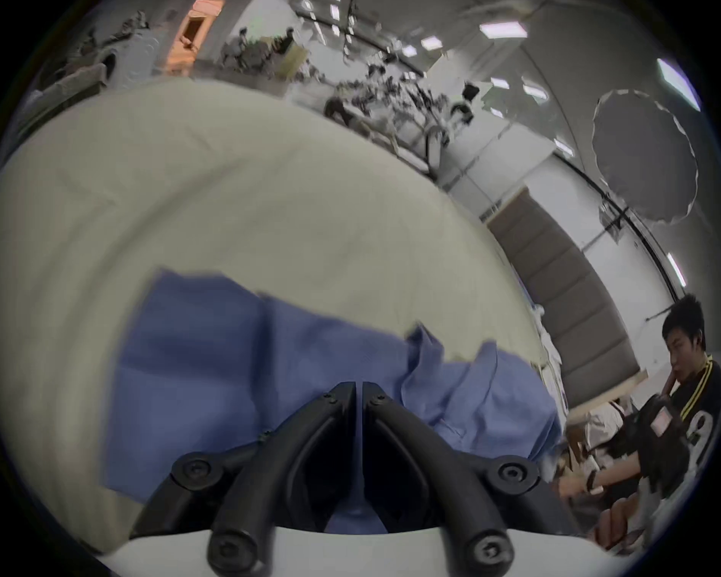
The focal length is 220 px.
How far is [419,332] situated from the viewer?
22.6 cm

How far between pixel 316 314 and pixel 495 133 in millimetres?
3965

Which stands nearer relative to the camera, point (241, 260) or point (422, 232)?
point (241, 260)

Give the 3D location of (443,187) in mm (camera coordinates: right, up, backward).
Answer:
(1424, 1739, -3303)

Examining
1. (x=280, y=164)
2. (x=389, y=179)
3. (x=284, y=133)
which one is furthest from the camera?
(x=389, y=179)

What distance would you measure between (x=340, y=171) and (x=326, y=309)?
1.028 ft

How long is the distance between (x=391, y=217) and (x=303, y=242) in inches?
8.38

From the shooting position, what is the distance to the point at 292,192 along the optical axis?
9.91 inches

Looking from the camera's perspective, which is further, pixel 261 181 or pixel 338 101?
pixel 338 101

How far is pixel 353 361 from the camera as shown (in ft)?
0.505

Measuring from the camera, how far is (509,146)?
85.01 inches

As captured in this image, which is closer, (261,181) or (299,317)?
(299,317)

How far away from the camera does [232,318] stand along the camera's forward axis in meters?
0.125

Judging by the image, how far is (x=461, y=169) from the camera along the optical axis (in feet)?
9.750

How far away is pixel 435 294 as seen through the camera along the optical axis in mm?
298

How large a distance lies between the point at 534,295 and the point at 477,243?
1.481 feet

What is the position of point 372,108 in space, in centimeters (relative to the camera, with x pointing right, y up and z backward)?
(25.9, 399.5, -370.6)

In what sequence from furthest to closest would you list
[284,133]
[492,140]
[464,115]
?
1. [492,140]
2. [464,115]
3. [284,133]

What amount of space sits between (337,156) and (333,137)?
0.177m

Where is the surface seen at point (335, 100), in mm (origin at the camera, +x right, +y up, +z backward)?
(-395, 3047, -2636)

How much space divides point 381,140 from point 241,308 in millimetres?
1487

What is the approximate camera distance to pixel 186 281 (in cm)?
11.9

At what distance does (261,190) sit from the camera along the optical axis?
0.220 m
